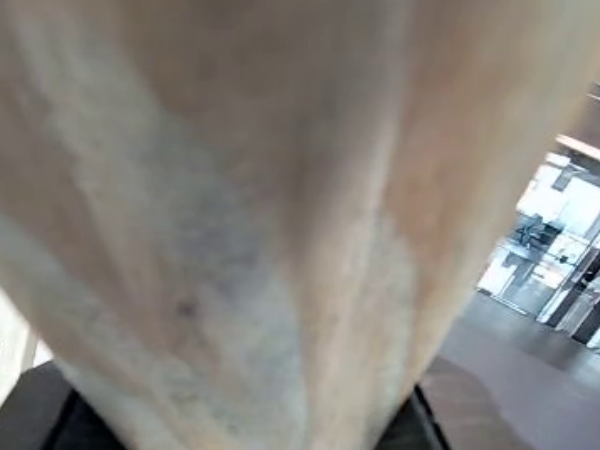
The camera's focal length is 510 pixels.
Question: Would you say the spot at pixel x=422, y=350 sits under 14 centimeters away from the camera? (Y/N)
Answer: Y.

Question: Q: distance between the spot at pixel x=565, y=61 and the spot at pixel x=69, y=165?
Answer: The spot at pixel x=565, y=61 and the spot at pixel x=69, y=165 are 4.1 centimeters apart.

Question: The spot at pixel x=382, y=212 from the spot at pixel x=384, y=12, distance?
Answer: distance from the spot at pixel x=382, y=212 to the spot at pixel x=384, y=12 is roughly 1.6 centimeters

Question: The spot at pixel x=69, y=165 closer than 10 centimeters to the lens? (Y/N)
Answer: Y.

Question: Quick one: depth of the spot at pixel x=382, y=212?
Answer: The spot at pixel x=382, y=212 sits 4.8 centimeters from the camera.

